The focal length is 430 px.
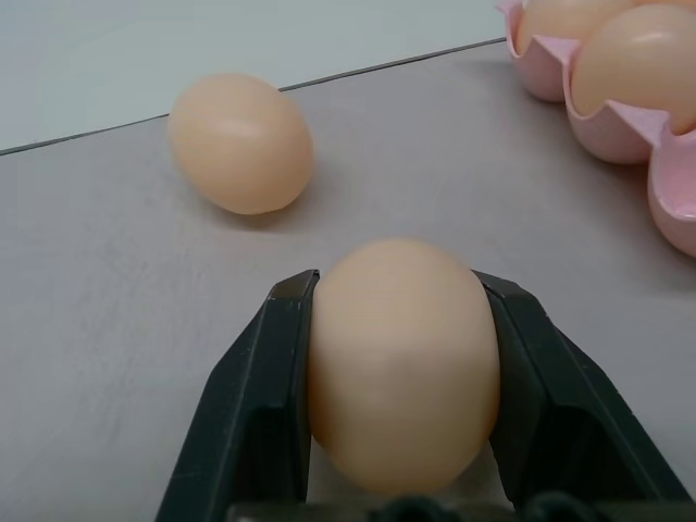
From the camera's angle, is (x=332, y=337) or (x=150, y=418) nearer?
(x=332, y=337)

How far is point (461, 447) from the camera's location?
70 mm

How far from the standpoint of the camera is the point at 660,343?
10.6cm

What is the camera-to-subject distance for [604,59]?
12.5 centimetres

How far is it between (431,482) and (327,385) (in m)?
0.024

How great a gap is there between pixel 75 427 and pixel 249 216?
7.0cm

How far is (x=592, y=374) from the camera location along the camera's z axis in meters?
0.065

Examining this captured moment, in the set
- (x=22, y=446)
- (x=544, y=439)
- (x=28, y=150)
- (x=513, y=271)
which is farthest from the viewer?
(x=28, y=150)

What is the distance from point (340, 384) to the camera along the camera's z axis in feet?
0.229

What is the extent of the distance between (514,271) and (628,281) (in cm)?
3.1

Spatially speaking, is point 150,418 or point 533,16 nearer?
point 150,418

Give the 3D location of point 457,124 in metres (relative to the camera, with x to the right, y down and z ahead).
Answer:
(0.042, -0.054, 0.166)

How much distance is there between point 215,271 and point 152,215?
0.032m

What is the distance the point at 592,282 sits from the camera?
0.386ft

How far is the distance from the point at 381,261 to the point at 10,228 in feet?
0.388

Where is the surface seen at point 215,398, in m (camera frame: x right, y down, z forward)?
(-0.019, 0.020, 0.063)

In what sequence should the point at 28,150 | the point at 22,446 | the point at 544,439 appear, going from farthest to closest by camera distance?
the point at 28,150
the point at 22,446
the point at 544,439

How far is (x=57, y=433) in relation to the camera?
0.091 metres

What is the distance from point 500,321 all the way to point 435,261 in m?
0.016

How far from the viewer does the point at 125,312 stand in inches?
4.34

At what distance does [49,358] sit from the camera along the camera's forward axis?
10.2 centimetres

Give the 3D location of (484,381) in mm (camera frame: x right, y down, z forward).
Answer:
(23, 20, 71)

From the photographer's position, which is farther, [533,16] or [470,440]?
[533,16]
